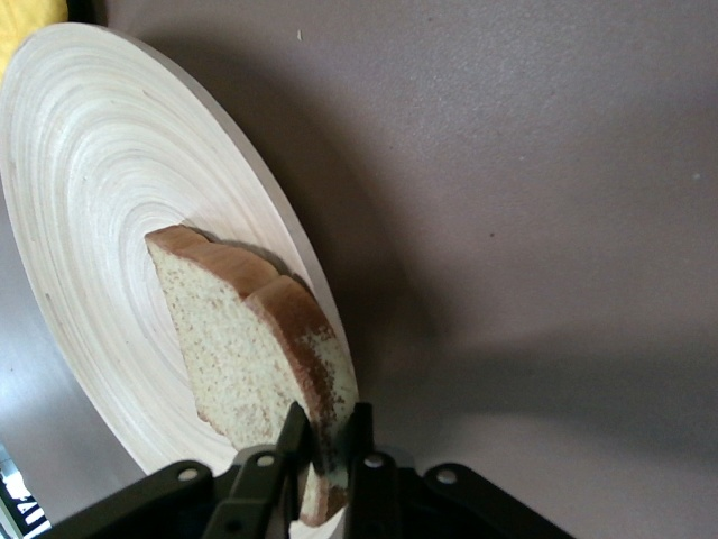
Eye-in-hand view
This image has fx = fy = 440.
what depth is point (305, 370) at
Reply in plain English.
Relative to the camera, point (305, 370) sits at a depth of 14.2 centimeters.
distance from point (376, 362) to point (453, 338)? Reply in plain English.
The segment joining point (376, 362) and point (453, 338) has a length of 4.3 centimeters.
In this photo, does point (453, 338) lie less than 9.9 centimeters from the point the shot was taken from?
no
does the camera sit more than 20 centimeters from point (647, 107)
no
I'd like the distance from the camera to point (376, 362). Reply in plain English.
From the lens, point (376, 362) is about 19.7 centimeters away.
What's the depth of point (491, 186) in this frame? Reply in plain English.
In this image, the depth of point (491, 186) is roughly 14.0 centimeters.
